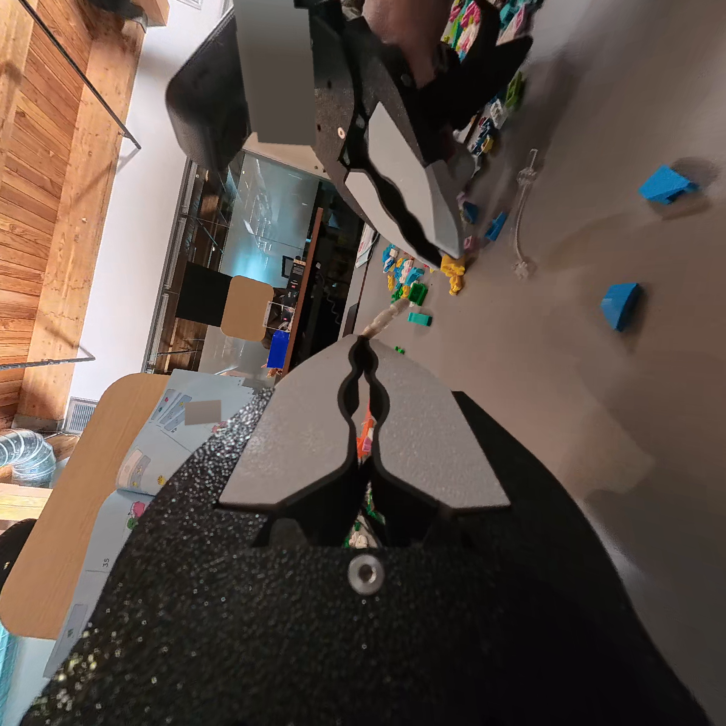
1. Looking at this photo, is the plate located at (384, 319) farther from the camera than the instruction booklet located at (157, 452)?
Nope
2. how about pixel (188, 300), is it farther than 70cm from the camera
Yep
